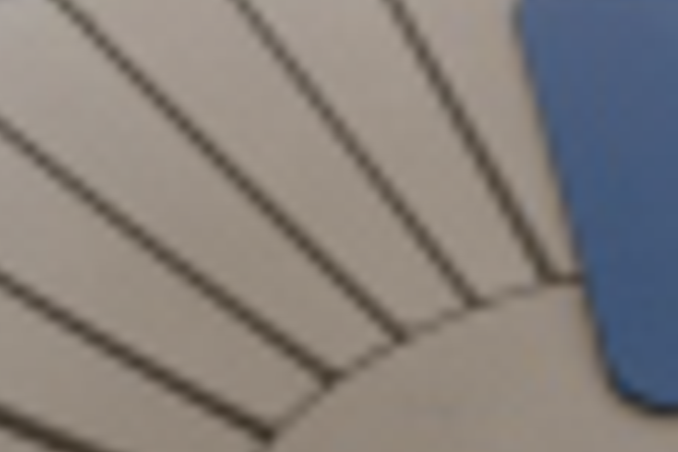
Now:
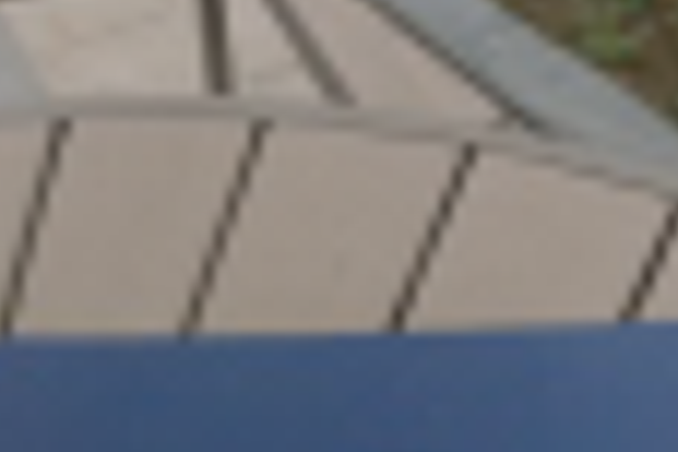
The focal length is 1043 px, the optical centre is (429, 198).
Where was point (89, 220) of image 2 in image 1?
out of view
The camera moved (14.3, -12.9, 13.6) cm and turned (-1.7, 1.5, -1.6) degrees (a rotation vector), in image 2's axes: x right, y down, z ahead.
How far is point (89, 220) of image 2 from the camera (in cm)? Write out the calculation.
Same point in image 1: out of view, so can't triangulate
Depth by eye ≈ 30.8 cm
